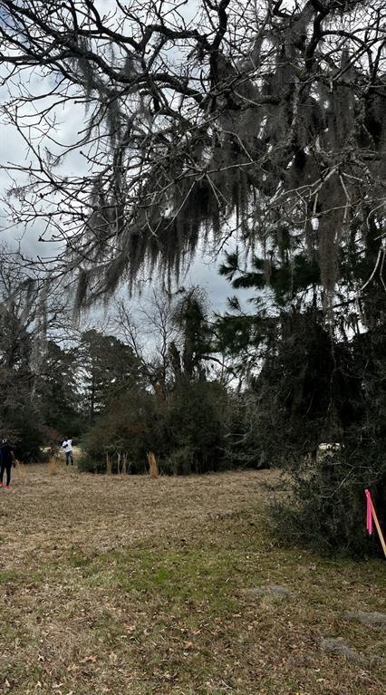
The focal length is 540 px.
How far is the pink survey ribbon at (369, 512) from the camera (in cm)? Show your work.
Endpoints: (367, 489), (370, 535)
Physical span ≈ 27.5 cm
Apparent span = √((370 - 367)² + (535 - 489)²) = 46 px
Distance from the camera = focal length · physical span / apparent span = 540 · 27.5 / 46 = 322.8 cm
